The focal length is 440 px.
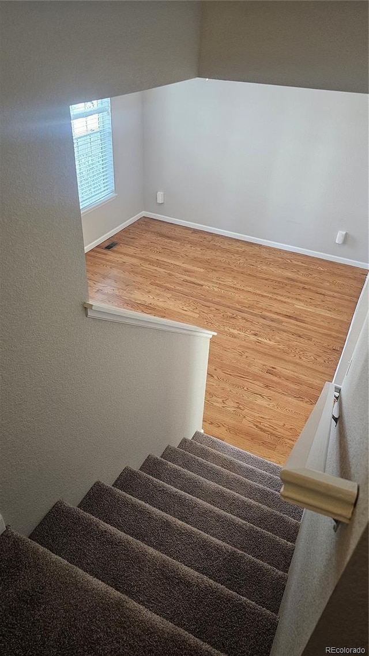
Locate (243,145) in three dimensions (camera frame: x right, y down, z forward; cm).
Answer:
(72, -223, 538)

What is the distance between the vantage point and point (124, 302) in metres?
4.59

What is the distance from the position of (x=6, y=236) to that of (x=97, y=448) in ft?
3.72

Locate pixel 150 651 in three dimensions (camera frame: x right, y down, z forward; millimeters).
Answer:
(-93, 880, 1196)

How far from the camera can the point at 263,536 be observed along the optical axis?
199 centimetres

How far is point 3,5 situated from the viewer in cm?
96

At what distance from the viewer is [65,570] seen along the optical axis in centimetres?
133

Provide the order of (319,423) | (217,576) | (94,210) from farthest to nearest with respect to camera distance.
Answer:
(94,210) → (217,576) → (319,423)

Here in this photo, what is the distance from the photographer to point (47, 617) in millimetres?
1212

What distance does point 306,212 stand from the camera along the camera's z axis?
544 cm

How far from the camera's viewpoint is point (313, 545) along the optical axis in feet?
3.87

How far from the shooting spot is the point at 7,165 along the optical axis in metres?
1.08

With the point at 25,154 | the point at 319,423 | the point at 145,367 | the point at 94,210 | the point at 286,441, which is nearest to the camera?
the point at 25,154

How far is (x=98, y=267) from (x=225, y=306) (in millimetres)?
1575

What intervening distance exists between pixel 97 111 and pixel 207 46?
297 cm

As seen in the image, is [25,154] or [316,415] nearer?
[25,154]

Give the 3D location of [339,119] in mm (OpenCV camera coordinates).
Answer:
(1694, -2273, 4797)

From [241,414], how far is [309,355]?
40.3 inches

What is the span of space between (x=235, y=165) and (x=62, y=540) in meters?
4.97

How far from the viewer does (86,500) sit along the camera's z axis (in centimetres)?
193

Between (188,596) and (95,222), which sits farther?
(95,222)

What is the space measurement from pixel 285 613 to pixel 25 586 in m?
0.77

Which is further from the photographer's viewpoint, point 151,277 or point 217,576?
point 151,277
